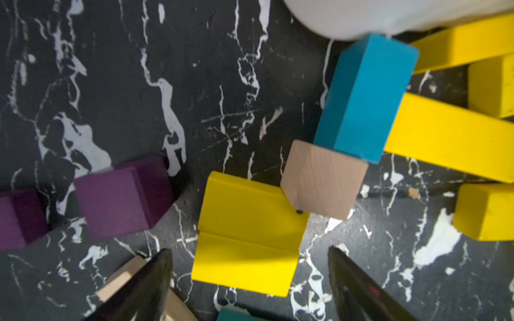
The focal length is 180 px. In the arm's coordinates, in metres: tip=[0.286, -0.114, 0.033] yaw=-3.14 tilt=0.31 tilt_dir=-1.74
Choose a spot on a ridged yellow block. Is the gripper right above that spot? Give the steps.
Ridged yellow block: at (248, 236)
Where the gripper would land: (250, 247)
Gap right in the image ≈ -0.001 m
Gap up in the image ≈ 0.007 m
Image right, in the arm's axes = (cos(yaw), sin(yaw)) = (cos(-3.14), sin(-3.14)) = (-1.000, -0.002)
Image up, in the arm's axes = (-sin(yaw), cos(yaw)) = (0.002, -1.000)
Move = gap right × image right + gap up × image up = -0.001 × (-1.000, -0.002) + 0.007 × (0.002, -1.000) = (0.001, -0.007) m
New position = tip + move = (0.286, -0.114) + (0.001, -0.007) = (0.287, -0.121) m
Distance to move = √(0.001² + (-0.007)²) = 0.007 m
Lined up (within 0.02 m)? 0.007 < 0.02, so yes
